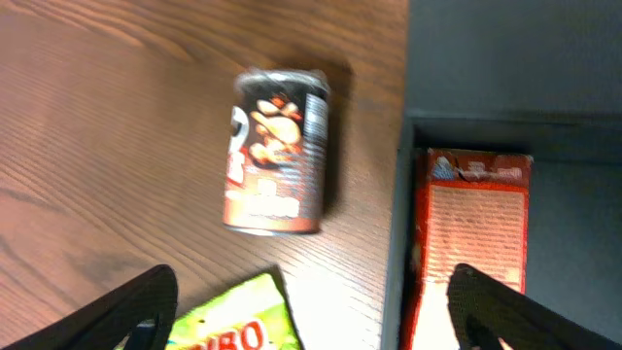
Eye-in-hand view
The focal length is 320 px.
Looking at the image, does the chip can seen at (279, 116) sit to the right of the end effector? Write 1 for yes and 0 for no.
0
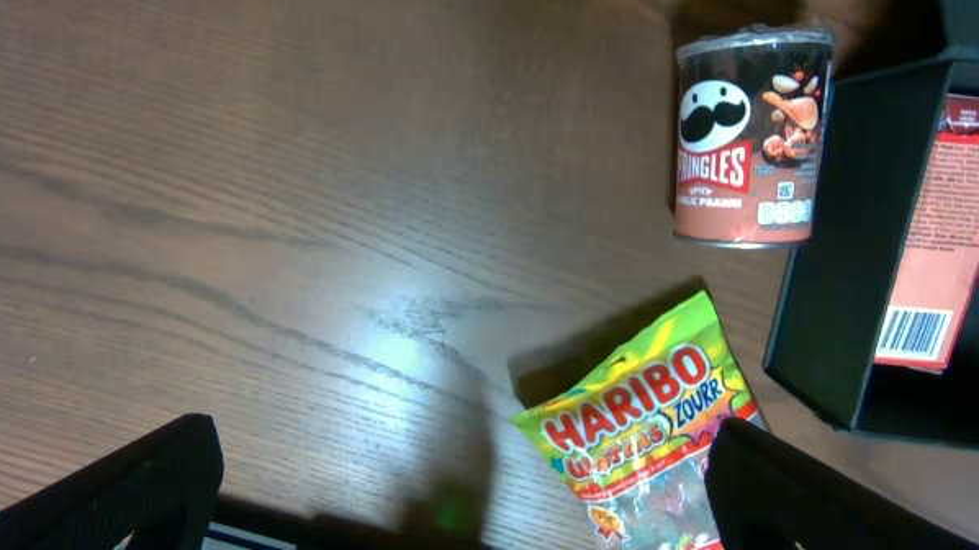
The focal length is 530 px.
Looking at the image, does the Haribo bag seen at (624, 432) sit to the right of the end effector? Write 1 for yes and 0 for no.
1
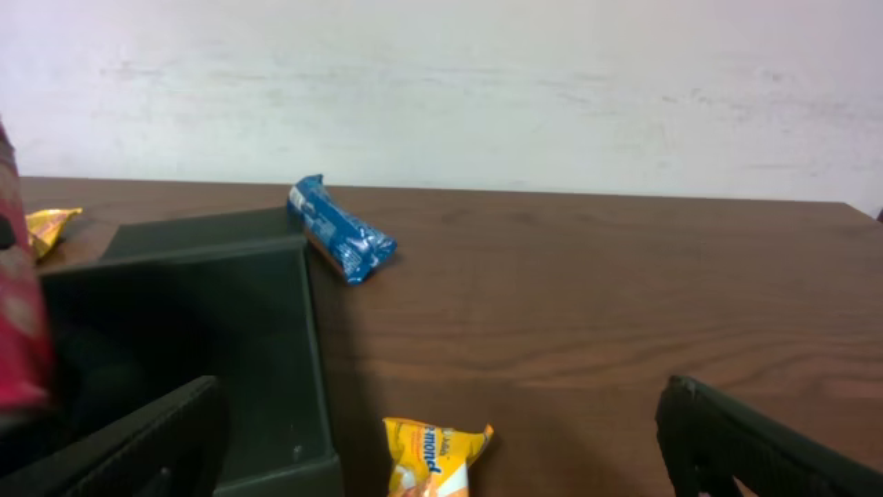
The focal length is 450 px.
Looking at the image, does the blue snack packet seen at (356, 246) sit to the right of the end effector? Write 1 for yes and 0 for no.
0
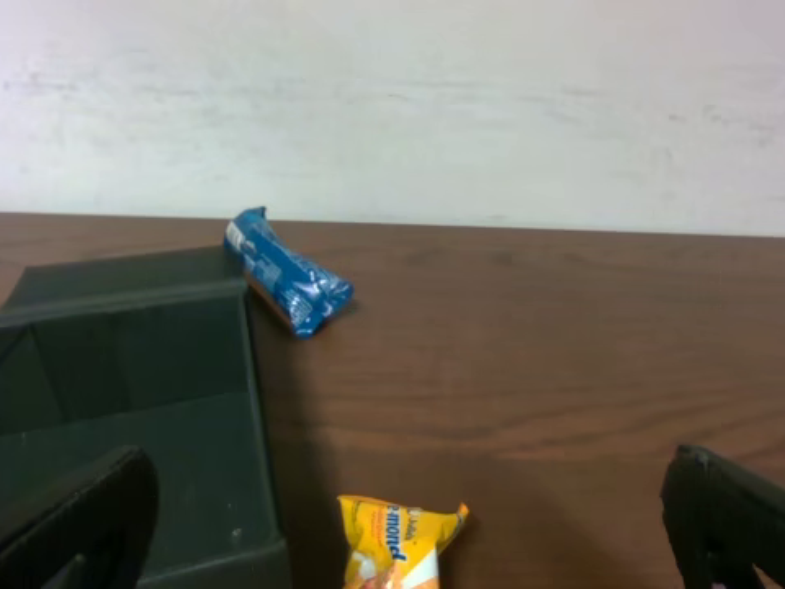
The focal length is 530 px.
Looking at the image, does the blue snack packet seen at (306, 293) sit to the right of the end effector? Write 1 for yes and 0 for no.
0
